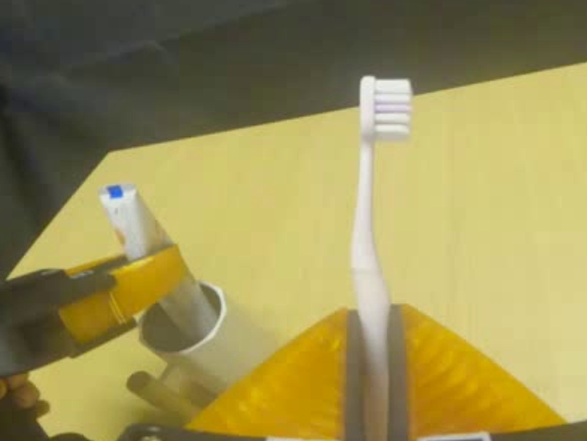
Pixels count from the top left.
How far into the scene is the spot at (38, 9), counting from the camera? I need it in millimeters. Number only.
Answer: 821
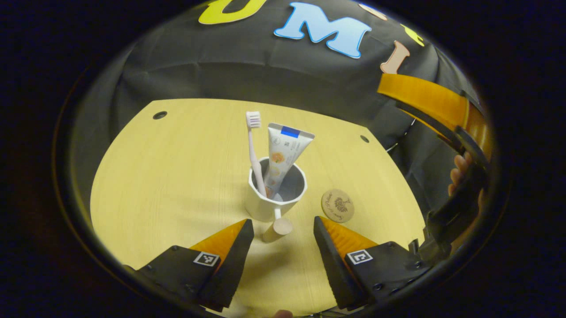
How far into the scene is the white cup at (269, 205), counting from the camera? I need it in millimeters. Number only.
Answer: 173
